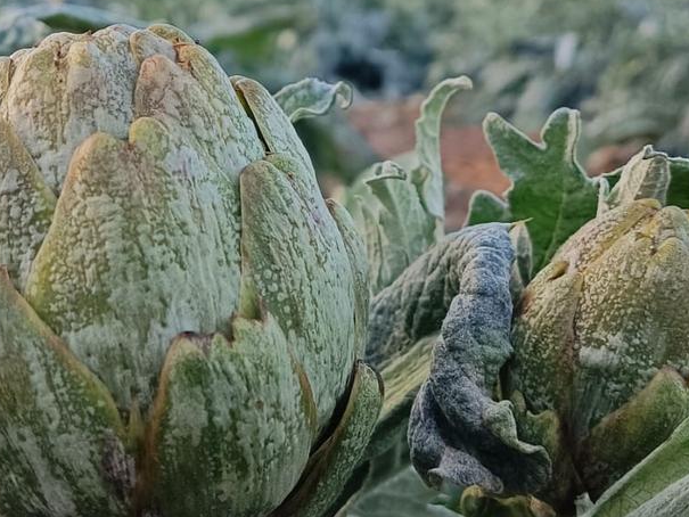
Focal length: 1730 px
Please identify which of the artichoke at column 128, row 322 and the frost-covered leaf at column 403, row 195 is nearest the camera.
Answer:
the artichoke
